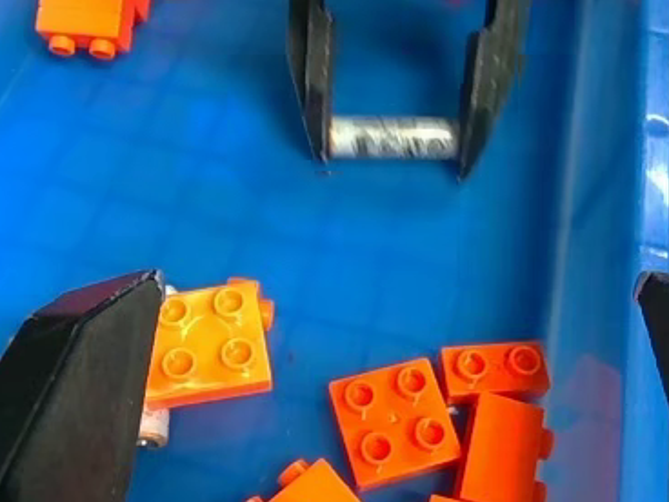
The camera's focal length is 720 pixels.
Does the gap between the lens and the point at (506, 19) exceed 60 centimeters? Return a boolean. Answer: False
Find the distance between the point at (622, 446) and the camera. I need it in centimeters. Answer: Maybe 14.5 centimeters.
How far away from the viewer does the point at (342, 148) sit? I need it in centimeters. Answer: It's about 24.0 centimeters away.
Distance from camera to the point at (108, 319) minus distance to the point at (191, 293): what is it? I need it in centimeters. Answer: Close to -11.4 centimeters.
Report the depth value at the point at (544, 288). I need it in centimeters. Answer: Somewhere near 22.3 centimeters.
